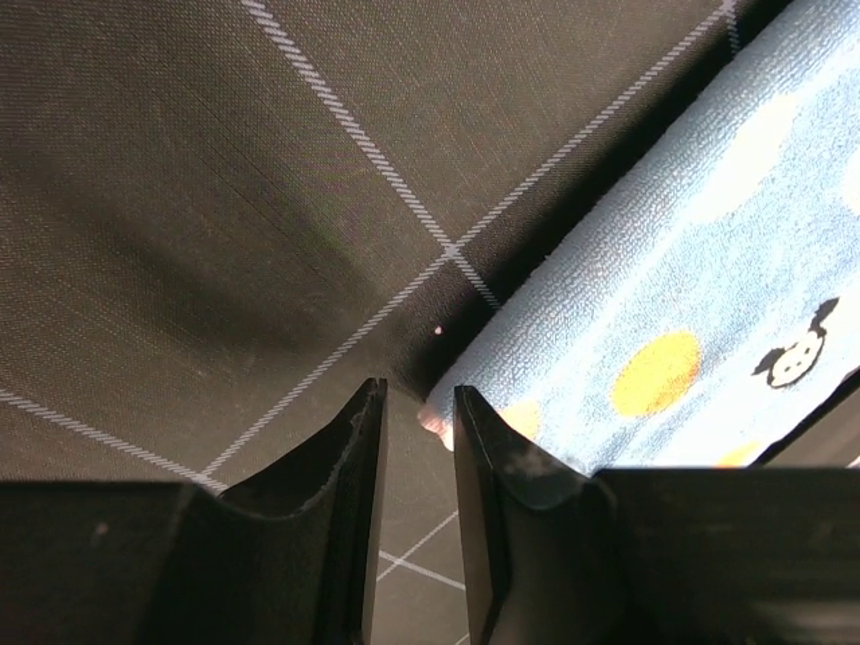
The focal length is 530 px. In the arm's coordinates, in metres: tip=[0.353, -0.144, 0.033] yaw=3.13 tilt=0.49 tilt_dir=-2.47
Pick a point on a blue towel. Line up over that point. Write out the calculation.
Blue towel: pixel (688, 323)
Spot straight below the gripper: (393, 348)
Error right in the image: about 0.121 m
Error up in the image: about -0.016 m, ignoring height (the point only appears above the landing spot because of the viewpoint)
Image right, in the arm's axes = (cos(yaw), sin(yaw)) = (cos(3.13), sin(3.13)) = (-1.000, 0.012)
Image up, in the arm's axes = (-sin(yaw), cos(yaw)) = (-0.012, -1.000)
Move = error right * image right + error up * image up = 0.121 * (-1.000, 0.012) + (-0.016) * (-0.012, -1.000) = (-0.121, 0.017) m
Target = tip + move = (0.353, -0.144) + (-0.121, 0.017) = (0.232, -0.127) m
Length of the move = sqrt((-0.121)^2 + 0.017^2) = 0.122 m
Lined up already (within 0.02 m)? 0.122 >= 0.02, so no
